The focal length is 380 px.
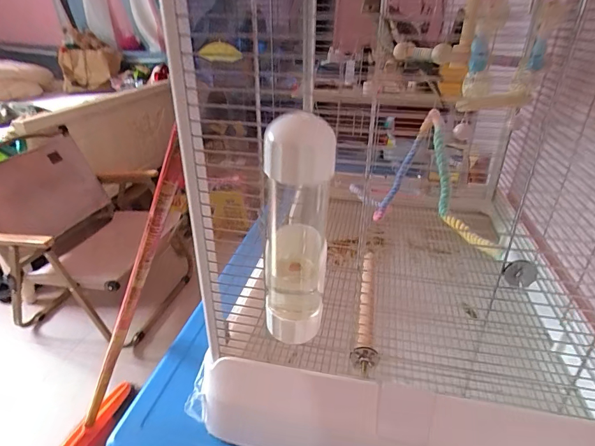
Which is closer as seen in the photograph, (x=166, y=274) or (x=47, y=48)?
(x=166, y=274)

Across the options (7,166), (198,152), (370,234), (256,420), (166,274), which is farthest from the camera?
(166,274)

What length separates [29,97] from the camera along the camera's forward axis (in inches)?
79.77

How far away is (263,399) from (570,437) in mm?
308

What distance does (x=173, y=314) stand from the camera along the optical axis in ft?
4.652

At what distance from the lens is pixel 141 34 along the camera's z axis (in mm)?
2153

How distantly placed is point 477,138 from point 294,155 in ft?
2.365

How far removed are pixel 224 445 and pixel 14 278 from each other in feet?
3.309

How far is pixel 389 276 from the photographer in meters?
0.694

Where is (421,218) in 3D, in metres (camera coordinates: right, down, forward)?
(0.313, -0.012, 0.967)

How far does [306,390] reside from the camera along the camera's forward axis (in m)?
0.415

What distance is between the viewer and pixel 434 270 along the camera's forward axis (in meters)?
0.779

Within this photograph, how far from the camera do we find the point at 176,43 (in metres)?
0.277

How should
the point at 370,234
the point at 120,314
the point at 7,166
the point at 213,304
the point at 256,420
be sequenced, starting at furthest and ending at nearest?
the point at 7,166 → the point at 370,234 → the point at 120,314 → the point at 256,420 → the point at 213,304

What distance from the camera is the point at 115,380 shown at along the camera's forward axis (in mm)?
1152

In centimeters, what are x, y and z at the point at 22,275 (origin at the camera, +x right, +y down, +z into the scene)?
(-82.7, 15.8, 114.1)

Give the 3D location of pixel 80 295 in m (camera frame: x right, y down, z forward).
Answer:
(-0.647, 0.218, 1.131)

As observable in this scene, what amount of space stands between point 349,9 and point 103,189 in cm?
116.2

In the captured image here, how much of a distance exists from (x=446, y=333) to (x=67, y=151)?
1.366 meters

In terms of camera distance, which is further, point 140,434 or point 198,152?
point 140,434

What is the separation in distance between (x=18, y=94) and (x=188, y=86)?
2.305 m

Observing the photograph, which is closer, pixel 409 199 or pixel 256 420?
pixel 256 420

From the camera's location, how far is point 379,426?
39.8 cm
